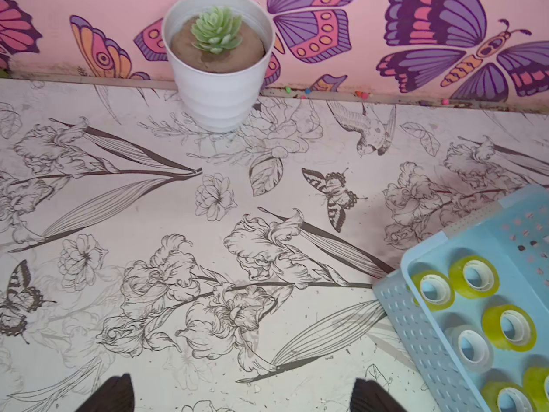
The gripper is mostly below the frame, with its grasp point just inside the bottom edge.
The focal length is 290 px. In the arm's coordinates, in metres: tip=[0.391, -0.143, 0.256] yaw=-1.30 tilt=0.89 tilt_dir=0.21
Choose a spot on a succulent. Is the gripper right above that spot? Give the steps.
Succulent: pixel (220, 74)
Where the gripper would land: (225, 374)
Offset right in the picture ≈ -0.017 m
Offset up in the picture ≈ 0.272 m
Picture right, in the arm's axes = (cos(yaw), sin(yaw)) = (cos(-1.30), sin(-1.30)) = (0.267, -0.964)
Picture up, in the arm's axes = (-sin(yaw), cos(yaw)) = (0.964, 0.267)
Move = offset right * picture right + offset up * picture up = -0.017 * (0.267, -0.964) + 0.272 * (0.964, 0.267) = (0.258, 0.089) m
Goal = tip + move = (0.391, -0.143) + (0.258, 0.089) = (0.649, -0.054) m
Length of the move = sqrt(0.258^2 + 0.089^2) = 0.273 m
Lined up (within 0.02 m)? 0.273 >= 0.02, so no
